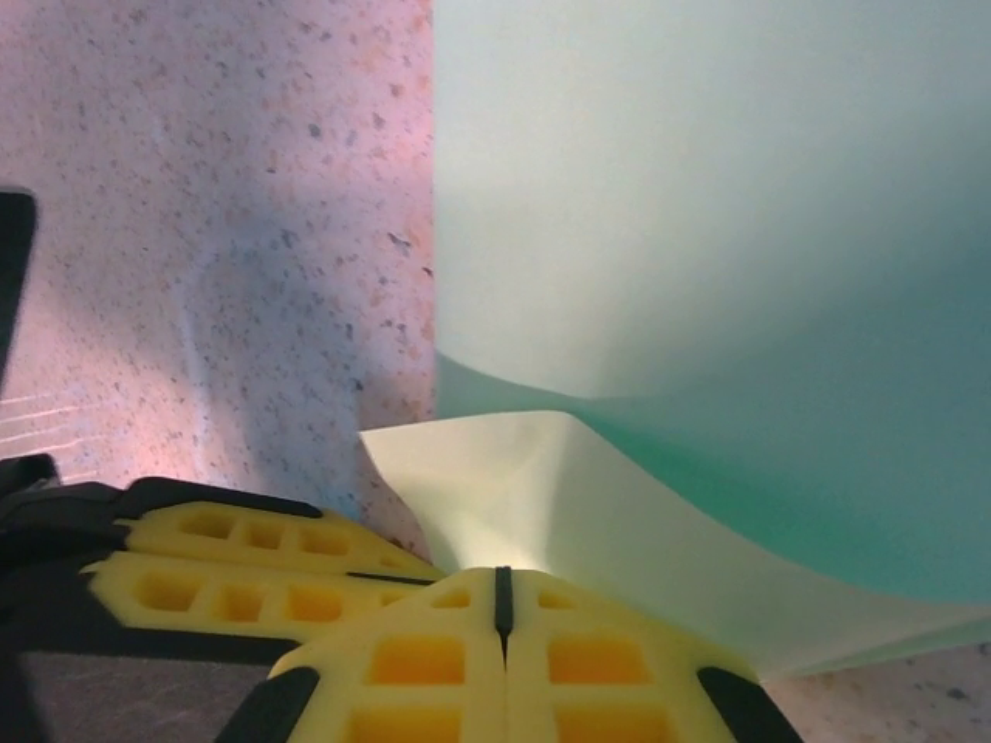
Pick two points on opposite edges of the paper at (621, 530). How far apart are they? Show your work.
Physical size ≈ 10.4 cm
Edge pixels: (366, 444), (954, 643)
Size in pixels = √((954 − 366)² + (643 − 444)²) = 621 px
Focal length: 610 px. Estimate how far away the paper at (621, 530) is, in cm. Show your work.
Distance from the camera = focal length × physical size ÷ size in pixels = 610 × 10.4 ÷ 621 = 10.2 cm
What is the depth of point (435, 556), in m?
0.12
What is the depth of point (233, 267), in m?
0.16
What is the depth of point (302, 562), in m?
0.12
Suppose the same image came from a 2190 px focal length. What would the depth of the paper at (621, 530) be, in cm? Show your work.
Distance from the camera = focal length × physical size ÷ size in pixels = 2190 × 10.4 ÷ 621 = 36.7 cm
